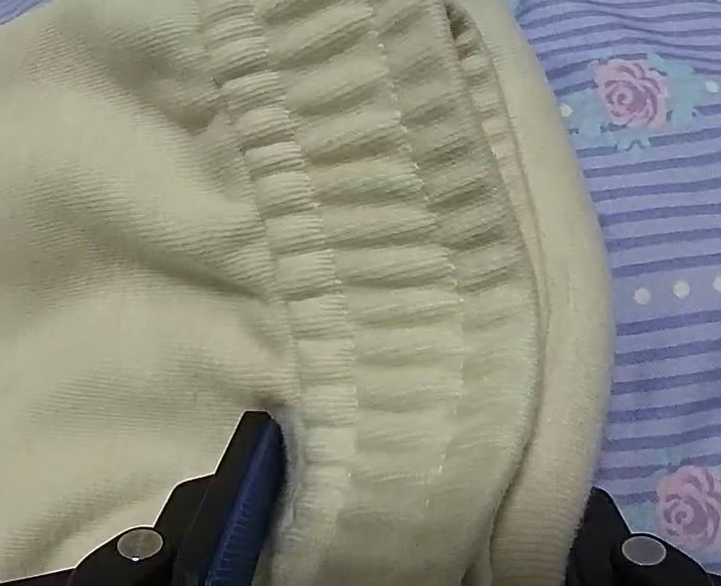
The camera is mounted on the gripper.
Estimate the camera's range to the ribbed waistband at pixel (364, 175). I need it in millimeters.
Maybe 112 mm.
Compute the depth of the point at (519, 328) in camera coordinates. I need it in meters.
It's about 0.102 m away.
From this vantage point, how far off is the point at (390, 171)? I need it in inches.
It's 4.4 in away.
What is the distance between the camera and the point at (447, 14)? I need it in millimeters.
Close to 116 mm.
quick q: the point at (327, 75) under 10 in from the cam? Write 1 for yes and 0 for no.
1
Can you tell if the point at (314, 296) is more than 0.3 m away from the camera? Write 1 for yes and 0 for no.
0
